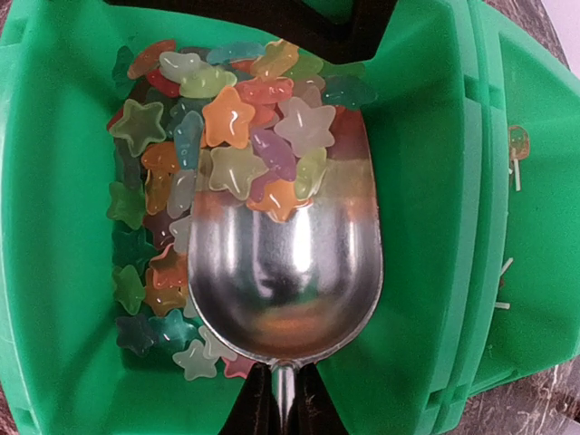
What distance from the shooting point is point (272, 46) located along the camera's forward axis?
96mm

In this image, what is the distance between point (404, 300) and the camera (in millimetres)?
91

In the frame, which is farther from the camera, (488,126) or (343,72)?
(343,72)

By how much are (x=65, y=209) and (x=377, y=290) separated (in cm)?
9.2

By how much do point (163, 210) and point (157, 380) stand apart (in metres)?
0.075

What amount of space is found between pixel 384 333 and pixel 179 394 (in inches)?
3.40

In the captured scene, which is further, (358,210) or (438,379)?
(358,210)

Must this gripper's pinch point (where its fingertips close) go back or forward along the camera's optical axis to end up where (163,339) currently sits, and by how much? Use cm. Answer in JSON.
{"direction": "forward", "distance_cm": 1.9}

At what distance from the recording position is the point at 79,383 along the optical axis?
0.072 m

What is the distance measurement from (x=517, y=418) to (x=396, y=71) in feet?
1.214

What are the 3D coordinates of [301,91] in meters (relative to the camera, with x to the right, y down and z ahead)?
(0.007, -0.044, 0.101)

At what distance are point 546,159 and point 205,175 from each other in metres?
0.186

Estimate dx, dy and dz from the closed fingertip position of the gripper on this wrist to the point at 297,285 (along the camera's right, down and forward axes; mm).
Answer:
(5, -31, 1)

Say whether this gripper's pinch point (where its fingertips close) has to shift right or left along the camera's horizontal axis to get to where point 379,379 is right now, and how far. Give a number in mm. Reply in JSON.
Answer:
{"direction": "right", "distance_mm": 35}

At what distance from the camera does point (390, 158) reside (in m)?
0.102

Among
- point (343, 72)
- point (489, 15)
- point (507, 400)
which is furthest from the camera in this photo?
point (507, 400)

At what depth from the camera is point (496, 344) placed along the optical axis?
156 mm

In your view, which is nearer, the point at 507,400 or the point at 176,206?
the point at 176,206

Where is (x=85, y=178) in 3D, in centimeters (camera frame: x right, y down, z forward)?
(-6.0, -1.2, 8.2)

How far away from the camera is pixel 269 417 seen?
0.234 ft

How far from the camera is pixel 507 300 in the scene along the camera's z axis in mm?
156

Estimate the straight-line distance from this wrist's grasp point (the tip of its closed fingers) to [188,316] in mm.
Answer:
44

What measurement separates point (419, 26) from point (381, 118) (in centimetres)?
3.7

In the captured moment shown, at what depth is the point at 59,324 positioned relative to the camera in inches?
2.55

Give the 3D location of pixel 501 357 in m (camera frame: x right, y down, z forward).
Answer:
(0.138, 0.088, 0.148)

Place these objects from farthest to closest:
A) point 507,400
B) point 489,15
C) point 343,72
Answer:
point 507,400, point 343,72, point 489,15

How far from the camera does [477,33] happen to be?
68mm
